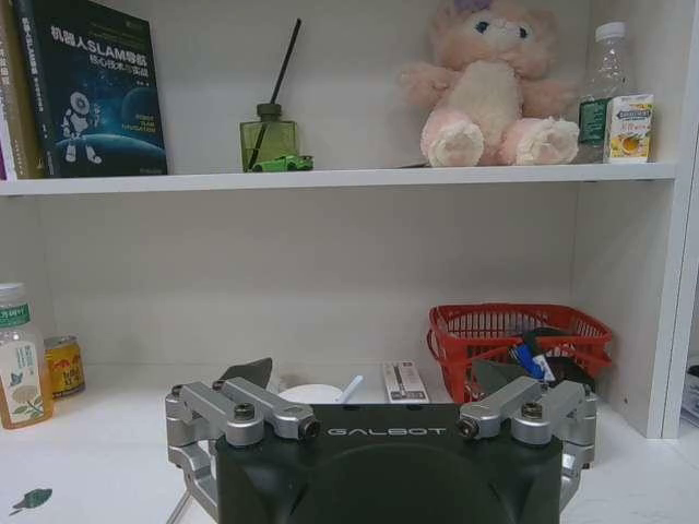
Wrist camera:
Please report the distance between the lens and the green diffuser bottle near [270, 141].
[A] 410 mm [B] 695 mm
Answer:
B
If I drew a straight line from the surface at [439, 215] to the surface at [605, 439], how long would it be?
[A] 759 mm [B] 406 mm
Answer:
B
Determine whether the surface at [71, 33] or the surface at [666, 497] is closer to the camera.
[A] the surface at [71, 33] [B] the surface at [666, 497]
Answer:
B
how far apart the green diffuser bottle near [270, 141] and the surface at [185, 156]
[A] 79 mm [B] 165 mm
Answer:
B
